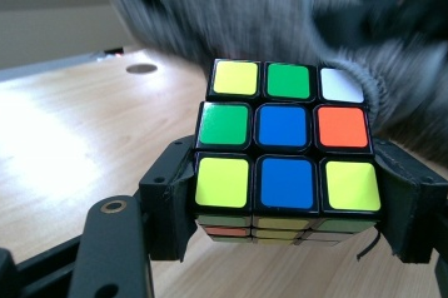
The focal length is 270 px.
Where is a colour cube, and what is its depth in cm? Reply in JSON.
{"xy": [287, 184], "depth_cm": 8.1}
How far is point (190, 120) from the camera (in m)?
0.319
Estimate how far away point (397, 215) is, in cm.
7.5
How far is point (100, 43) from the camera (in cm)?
151.5
